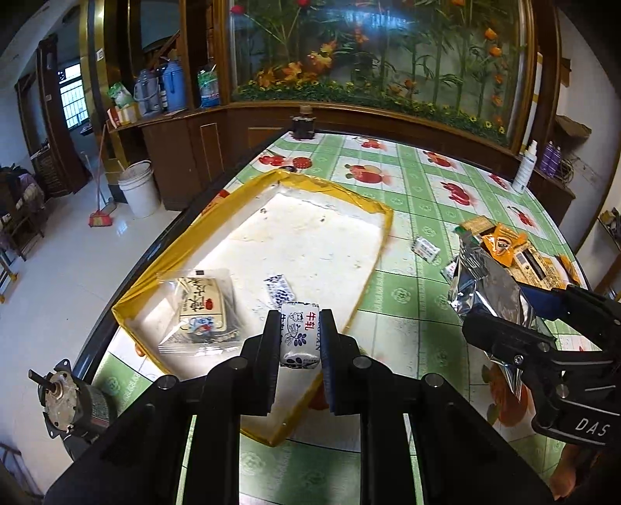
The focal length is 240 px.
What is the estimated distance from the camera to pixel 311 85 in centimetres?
107.4

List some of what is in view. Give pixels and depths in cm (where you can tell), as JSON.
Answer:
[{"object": "clear snack packet", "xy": [202, 307]}, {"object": "white bucket", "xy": [140, 188], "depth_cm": 146.4}, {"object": "motor", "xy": [70, 404]}, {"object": "small white-and-blue candy packet", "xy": [300, 330], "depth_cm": 11.2}, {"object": "yellow-edged white tray", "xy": [375, 253], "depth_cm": 28.2}]

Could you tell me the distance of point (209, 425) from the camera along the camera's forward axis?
0.160ft

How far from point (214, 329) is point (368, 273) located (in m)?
0.172

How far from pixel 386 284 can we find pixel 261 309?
13.7cm

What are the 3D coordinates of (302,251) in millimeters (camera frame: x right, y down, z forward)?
(5, -4, 284)

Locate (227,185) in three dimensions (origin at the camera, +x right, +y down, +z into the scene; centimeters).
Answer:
(-11.7, -11.5, 37.1)

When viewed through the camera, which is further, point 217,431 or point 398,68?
point 398,68

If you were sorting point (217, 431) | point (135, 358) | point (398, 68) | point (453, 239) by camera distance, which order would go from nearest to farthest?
1. point (217, 431)
2. point (135, 358)
3. point (453, 239)
4. point (398, 68)

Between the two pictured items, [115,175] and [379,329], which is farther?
[115,175]

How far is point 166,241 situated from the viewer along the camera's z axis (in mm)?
284

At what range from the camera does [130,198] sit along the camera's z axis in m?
1.492

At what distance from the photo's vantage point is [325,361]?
86 millimetres

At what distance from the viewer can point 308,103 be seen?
109.5 centimetres

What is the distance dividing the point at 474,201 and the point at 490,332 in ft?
1.468

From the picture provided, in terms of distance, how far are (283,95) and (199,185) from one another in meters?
0.787

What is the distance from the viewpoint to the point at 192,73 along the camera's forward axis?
104.3cm

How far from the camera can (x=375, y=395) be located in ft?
0.200
